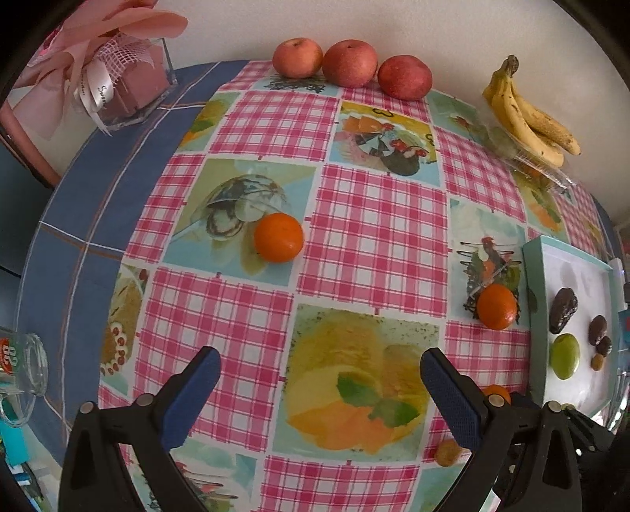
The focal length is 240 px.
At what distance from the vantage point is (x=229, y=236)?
18.8 centimetres

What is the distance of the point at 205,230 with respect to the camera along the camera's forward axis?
0.189m

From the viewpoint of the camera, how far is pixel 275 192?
0.201 meters

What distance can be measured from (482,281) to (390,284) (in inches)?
3.82

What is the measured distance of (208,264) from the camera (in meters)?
0.180

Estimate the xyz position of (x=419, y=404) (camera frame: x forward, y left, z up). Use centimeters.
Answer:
(15.9, -7.9, -9.9)

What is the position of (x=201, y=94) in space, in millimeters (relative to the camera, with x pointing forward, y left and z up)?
(249, 173, 270)

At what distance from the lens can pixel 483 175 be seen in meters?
0.222

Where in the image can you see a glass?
[27, 363]

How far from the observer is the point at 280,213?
16.7 centimetres

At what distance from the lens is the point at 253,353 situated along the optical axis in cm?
16.4

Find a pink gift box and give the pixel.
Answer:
(129, 91)

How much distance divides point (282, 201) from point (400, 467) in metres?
0.245

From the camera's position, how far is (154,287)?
0.172 m

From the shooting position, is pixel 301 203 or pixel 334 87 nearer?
pixel 301 203

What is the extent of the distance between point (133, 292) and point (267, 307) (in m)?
0.128

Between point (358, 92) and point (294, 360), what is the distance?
33.7 centimetres

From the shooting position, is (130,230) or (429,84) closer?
(130,230)

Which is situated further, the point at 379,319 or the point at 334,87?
the point at 334,87
